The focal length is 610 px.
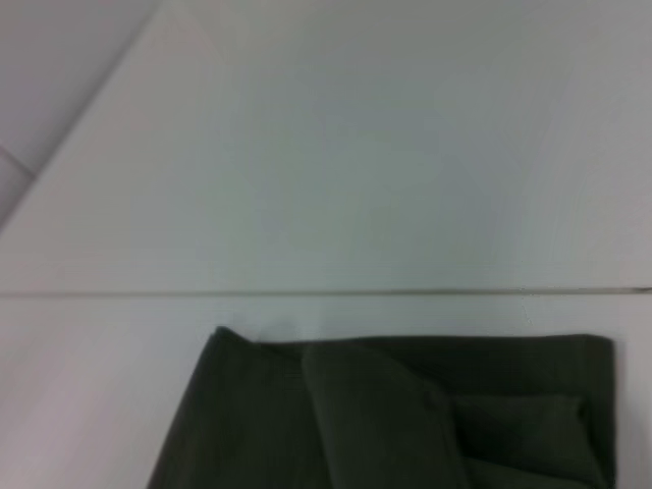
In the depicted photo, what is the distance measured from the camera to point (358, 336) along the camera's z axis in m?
0.395

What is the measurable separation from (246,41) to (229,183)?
262mm

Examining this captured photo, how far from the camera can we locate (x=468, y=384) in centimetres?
33.7

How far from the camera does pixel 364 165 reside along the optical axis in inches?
19.78

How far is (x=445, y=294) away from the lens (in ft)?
1.262

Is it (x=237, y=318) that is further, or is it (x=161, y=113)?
(x=161, y=113)

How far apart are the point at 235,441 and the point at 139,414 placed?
0.387 feet

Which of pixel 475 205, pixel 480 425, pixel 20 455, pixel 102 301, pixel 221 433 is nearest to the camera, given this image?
pixel 480 425

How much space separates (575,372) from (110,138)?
2.137ft

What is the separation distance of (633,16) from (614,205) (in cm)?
18.0

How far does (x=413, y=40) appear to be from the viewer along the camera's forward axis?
1.913 feet

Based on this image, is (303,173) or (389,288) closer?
(389,288)

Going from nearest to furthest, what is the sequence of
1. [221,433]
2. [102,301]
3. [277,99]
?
[221,433], [102,301], [277,99]

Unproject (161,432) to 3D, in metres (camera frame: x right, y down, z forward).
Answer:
(-0.117, 0.127, 0.425)

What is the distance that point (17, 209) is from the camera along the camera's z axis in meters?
0.785

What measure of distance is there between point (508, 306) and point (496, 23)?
28.9 centimetres

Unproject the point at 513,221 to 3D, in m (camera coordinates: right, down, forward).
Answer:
(0.116, -0.016, 0.394)

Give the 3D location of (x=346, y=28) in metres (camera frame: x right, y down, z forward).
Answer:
(0.016, -0.232, 0.659)

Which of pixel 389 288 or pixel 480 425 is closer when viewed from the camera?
pixel 480 425

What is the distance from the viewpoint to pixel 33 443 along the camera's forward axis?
0.482 metres

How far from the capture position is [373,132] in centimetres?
52.5

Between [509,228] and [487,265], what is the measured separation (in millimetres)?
30

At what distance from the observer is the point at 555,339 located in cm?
32.7
